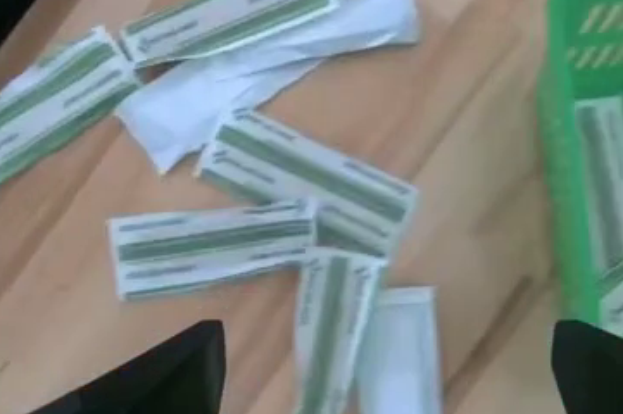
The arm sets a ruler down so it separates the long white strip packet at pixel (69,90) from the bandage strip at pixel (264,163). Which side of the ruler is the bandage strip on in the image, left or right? Right.
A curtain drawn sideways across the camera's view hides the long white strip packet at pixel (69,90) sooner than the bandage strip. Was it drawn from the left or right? Left.
